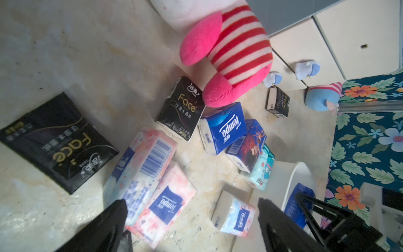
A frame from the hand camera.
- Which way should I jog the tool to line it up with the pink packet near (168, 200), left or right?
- left
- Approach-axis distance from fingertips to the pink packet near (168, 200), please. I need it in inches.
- 1.6 inches
